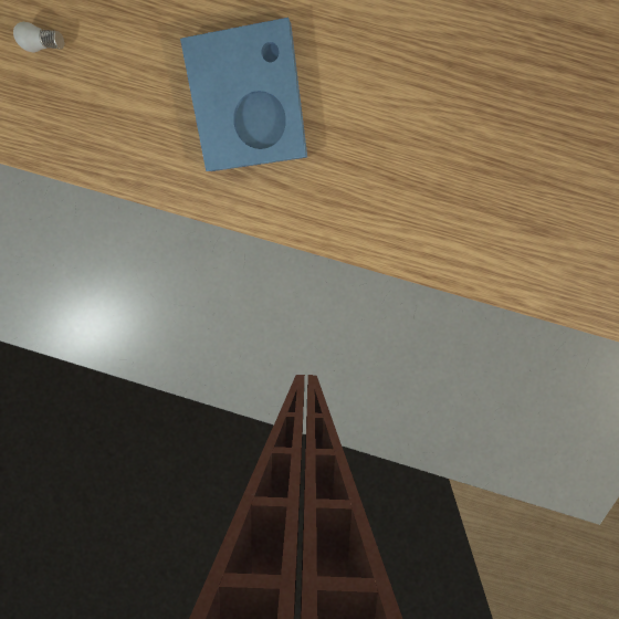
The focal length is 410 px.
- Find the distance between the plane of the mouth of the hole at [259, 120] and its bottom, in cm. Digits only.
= 0.6
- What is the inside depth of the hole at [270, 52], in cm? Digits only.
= 0.6
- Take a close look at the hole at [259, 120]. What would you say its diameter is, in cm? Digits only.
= 4.0
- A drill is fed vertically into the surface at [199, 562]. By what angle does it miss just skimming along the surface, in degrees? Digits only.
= 0
